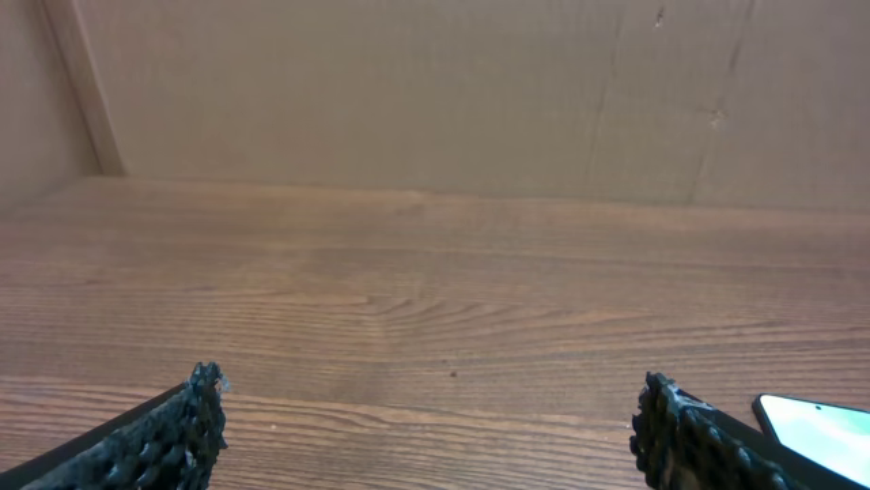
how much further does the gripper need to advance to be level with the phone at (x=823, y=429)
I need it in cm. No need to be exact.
Approx. 13 cm.
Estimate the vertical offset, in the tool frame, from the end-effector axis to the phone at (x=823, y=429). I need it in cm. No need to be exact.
Go 16 cm down.
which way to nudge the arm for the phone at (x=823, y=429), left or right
That's right.
